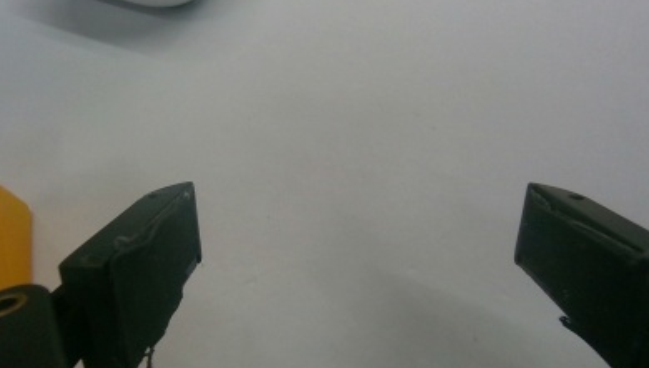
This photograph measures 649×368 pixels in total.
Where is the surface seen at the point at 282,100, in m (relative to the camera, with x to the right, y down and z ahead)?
(-0.023, -0.045, 0.194)

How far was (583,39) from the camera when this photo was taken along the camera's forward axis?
212mm

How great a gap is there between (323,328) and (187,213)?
74 mm

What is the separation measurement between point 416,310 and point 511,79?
13.9cm

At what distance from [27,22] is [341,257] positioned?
261 mm

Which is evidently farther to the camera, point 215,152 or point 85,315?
point 215,152

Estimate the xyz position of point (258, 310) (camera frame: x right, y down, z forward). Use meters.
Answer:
(-0.025, 0.048, 0.139)

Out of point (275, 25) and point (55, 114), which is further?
point (275, 25)

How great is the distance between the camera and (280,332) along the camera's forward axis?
5.30 inches

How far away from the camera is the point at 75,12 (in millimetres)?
241

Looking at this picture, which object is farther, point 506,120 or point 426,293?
point 506,120

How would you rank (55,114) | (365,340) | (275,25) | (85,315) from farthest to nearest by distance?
(275,25), (55,114), (365,340), (85,315)

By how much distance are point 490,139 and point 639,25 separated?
139 mm

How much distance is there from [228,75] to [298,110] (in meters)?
0.049

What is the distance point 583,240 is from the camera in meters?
0.070

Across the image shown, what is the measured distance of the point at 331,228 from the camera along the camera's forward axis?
155mm

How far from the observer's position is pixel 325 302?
14.0 centimetres

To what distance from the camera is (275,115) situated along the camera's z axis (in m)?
0.189

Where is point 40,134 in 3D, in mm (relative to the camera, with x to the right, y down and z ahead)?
(-147, -26, 186)

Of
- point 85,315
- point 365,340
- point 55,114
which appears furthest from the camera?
point 55,114

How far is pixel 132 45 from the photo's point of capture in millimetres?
221

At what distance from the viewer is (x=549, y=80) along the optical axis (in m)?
0.196

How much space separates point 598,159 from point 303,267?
0.146m
